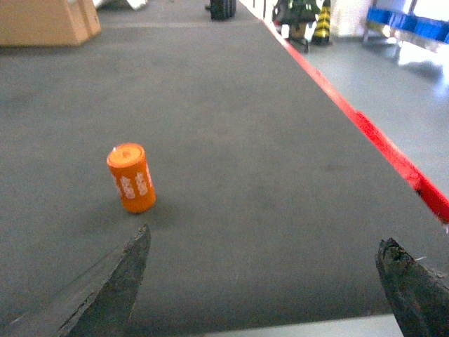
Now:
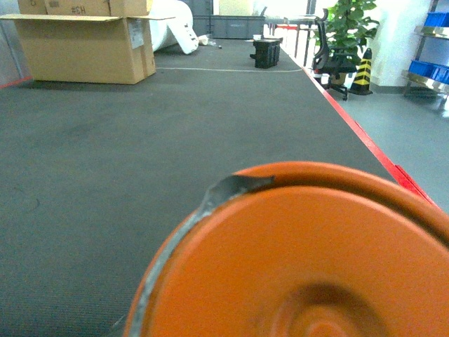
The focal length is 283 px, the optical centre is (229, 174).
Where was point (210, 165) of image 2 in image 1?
[171, 127]
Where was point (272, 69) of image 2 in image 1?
[230, 21]
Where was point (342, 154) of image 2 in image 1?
[305, 105]
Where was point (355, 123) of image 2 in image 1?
[316, 73]
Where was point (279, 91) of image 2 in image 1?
[238, 44]
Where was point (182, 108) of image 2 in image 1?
[135, 68]
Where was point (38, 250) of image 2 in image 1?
out of view
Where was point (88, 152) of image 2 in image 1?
[32, 123]
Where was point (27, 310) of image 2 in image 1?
out of view
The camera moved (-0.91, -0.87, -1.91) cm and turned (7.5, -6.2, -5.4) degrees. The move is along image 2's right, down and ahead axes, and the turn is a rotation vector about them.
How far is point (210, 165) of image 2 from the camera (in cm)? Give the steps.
Same point in image 1: (171, 127)
Lens distortion: small
Corrected for the turn = (171, 127) rotated by (-7.5, 6.2, 5.4) degrees = (206, 161)
Parallax in x = 206 − 210 = -4 px, too small to triangulate
Depth ≈ 59.8 cm
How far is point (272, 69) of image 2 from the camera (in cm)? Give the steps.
Same point in image 1: (230, 21)
Lens distortion: small
Corrected for the turn = (230, 21) rotated by (-7.5, 6.2, 5.4) degrees = (272, 67)
Parallax in y = 67 − 69 = -2 px, too small to triangulate
Depth ≈ 149.4 cm
